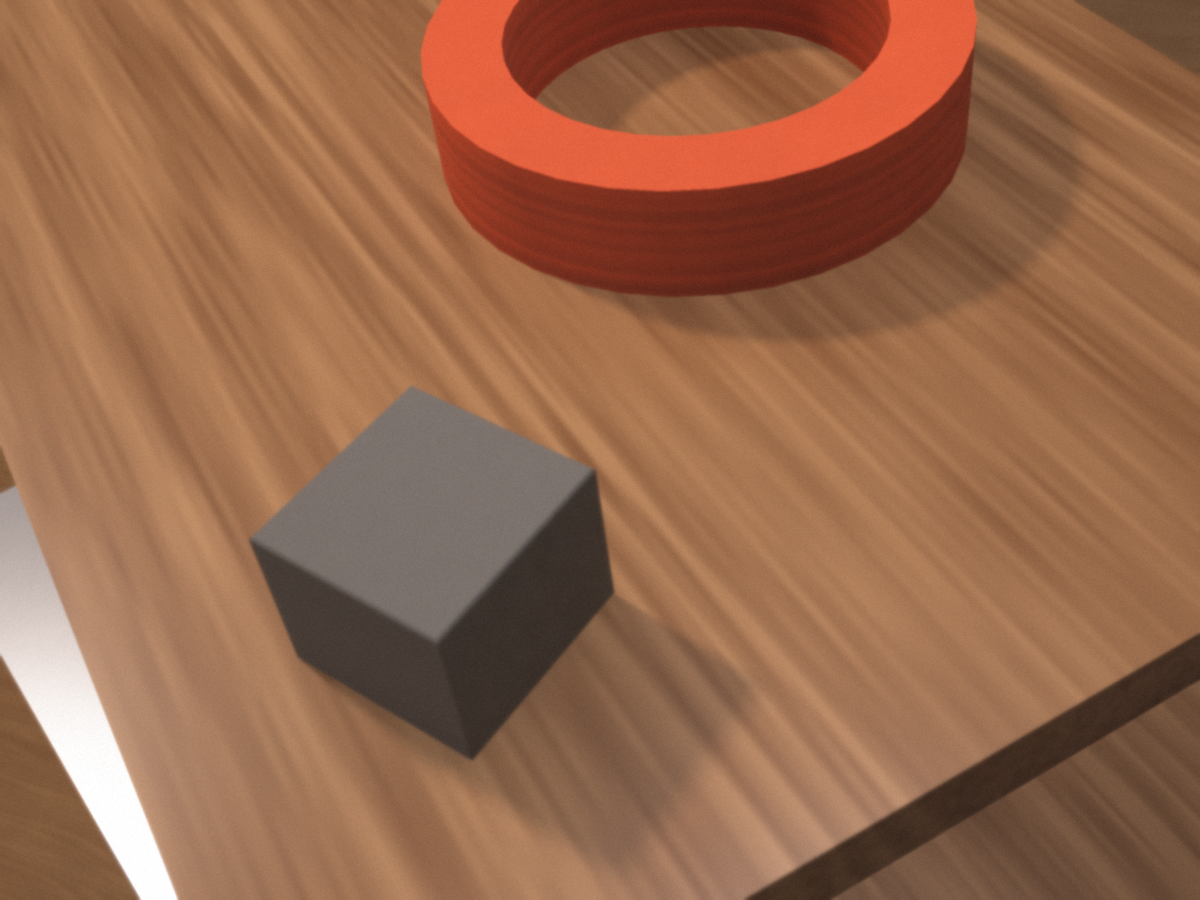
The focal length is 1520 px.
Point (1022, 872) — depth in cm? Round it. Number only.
34
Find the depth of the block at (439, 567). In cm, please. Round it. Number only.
20
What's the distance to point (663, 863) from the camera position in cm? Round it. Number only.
20
